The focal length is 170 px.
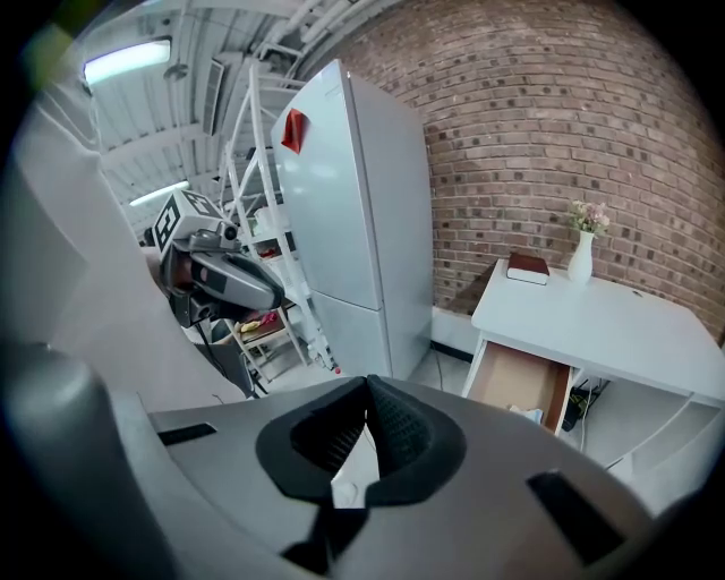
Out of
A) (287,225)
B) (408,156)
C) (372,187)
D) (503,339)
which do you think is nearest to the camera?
(503,339)

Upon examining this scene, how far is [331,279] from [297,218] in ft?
1.164

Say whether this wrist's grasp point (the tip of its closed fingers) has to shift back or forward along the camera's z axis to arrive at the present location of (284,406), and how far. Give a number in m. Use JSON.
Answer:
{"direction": "back", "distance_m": 0.040}

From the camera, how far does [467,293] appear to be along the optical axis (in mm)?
1031

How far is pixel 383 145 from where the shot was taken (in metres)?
0.515

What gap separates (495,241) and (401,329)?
27.75 inches

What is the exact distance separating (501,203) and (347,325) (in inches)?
40.60

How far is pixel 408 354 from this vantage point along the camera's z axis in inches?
39.87

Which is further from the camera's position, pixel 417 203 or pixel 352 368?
pixel 352 368

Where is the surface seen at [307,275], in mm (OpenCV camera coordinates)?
(-337, -86, 974)

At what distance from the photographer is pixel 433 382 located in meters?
1.082

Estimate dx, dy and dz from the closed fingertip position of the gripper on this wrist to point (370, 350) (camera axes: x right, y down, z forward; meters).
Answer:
(0.035, 0.249, 0.734)

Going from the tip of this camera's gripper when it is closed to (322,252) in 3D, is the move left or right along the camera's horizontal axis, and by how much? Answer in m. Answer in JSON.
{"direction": "left", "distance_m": 0.187}

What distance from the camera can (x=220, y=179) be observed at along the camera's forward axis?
240.2cm

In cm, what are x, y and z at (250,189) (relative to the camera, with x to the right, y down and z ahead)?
(-101.8, -90.0, 124.0)

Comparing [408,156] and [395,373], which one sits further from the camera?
[395,373]

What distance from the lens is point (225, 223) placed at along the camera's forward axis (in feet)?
0.610

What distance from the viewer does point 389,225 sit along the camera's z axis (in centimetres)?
62.4

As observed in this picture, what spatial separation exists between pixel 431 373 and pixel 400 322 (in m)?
0.630

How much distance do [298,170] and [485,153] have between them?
2.991 feet

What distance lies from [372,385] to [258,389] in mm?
1584

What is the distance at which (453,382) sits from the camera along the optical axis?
104.1 centimetres

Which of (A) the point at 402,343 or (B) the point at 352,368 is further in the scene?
(B) the point at 352,368

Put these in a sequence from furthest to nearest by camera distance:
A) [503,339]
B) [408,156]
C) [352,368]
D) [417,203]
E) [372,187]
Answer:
1. [352,368]
2. [417,203]
3. [408,156]
4. [372,187]
5. [503,339]

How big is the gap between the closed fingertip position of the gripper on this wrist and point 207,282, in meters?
0.176

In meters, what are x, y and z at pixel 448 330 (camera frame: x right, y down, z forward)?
(0.621, 0.298, 1.208)

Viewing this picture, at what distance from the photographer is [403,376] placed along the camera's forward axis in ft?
3.436
